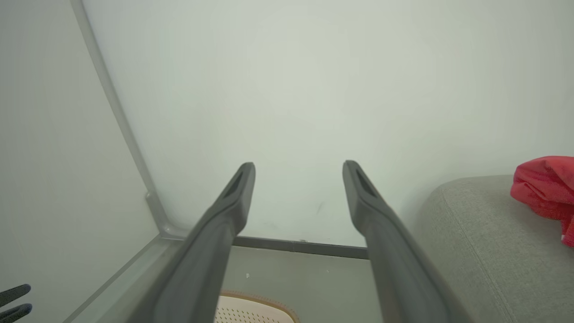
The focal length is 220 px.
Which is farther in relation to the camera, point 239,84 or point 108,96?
point 108,96

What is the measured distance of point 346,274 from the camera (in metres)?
0.67

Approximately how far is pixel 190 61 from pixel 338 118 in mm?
408

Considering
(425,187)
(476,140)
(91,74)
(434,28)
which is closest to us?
(434,28)

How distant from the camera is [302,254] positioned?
76.0 cm

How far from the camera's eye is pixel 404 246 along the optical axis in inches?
2.67

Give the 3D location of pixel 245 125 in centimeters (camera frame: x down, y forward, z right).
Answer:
(-9.2, 61.2, -11.5)

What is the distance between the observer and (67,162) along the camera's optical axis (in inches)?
22.19

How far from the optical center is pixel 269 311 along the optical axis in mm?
470

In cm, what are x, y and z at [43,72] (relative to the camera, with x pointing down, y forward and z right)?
(-21.5, 51.3, -60.2)

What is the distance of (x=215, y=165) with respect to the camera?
701mm

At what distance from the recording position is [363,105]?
1.653 feet

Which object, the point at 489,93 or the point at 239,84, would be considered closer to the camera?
the point at 489,93

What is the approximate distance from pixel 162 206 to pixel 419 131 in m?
0.87

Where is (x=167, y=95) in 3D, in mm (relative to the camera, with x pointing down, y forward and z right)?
(-184, 638, -347)

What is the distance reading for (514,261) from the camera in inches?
10.19

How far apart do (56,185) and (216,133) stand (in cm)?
42.2

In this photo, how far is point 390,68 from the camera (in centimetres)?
45.6

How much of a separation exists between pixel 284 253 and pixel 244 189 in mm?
755

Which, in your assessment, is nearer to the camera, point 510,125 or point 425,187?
point 510,125

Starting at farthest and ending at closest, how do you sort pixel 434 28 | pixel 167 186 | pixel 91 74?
pixel 167 186
pixel 91 74
pixel 434 28

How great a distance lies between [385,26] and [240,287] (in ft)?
2.54

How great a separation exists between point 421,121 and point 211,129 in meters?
0.54
